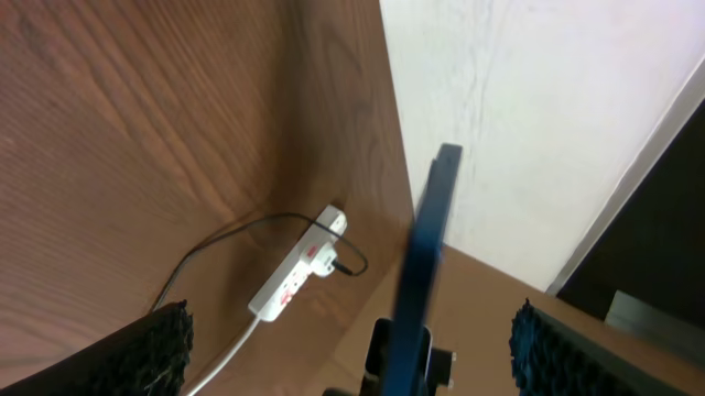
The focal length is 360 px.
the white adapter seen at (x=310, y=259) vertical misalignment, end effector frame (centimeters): down by 24
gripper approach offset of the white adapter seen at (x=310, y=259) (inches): 14
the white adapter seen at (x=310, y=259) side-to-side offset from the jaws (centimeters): left by 7
